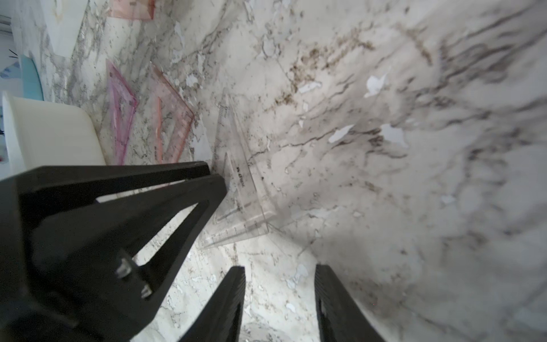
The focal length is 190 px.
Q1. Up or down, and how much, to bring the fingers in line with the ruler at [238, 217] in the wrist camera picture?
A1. up 0.3cm

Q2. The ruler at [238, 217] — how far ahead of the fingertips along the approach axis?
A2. about 4.0cm

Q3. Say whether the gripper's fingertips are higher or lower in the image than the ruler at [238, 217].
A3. lower

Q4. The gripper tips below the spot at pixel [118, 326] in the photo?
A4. no

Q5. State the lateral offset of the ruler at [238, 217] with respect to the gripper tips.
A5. left 2.6cm

